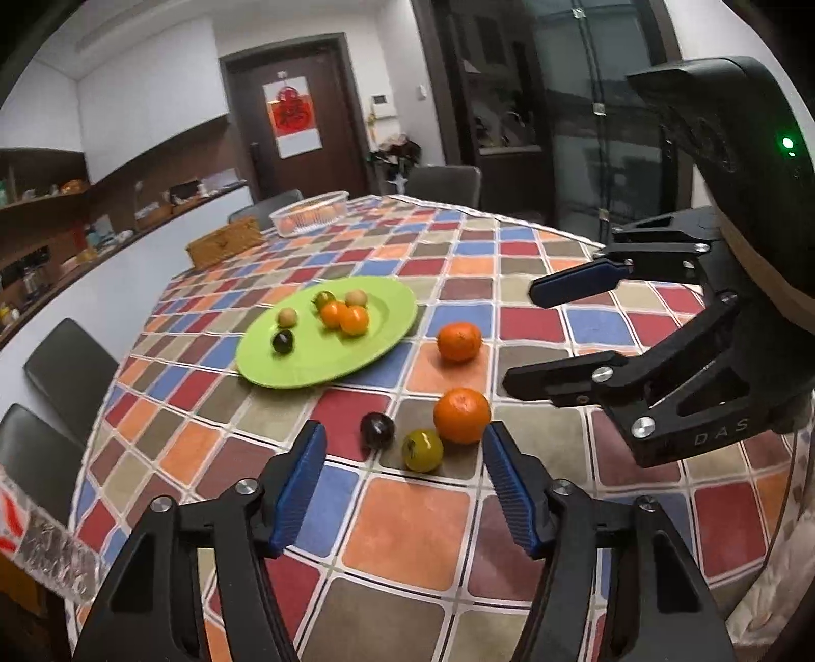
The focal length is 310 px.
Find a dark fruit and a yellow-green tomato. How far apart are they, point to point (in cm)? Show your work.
Dark fruit: at (377, 431), depth ≈ 21.1 cm
Yellow-green tomato: at (423, 449), depth ≈ 19.0 cm
Gap across the image ≈ 3.1 cm
Depth gap = 21.1 − 19.0 = 2.1 cm
Total distance = √(gap across the image² + depth gap²) = √(3.1² + 2.1²) = 3.7 cm
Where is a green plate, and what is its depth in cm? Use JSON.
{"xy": [324, 355], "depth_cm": 32.5}
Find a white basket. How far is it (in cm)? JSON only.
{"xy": [315, 212], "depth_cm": 83.3}
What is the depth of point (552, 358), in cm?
26.3
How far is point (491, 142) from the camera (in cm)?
235.1
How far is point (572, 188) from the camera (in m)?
1.222
